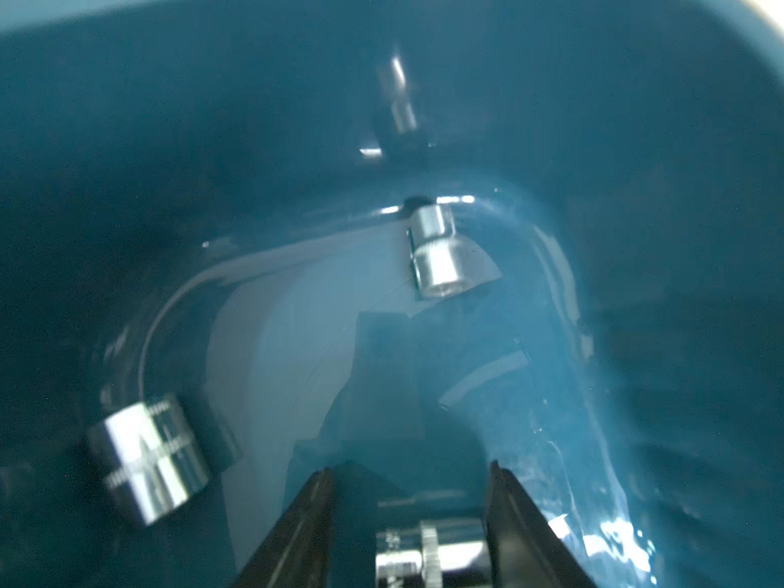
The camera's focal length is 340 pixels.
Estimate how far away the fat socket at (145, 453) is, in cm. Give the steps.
Real size: about 2.6 cm
Edge pixels: (126, 406), (170, 512)
Apparent size = sqrt((170 - 126)^2 + (512 - 406)^2) = 115 px
Depth = focal length * real size / apparent size = 340 * 2.6 / 115 = 7.7 cm
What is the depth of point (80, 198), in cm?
6.7
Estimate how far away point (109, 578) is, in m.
0.084
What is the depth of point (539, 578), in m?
0.063
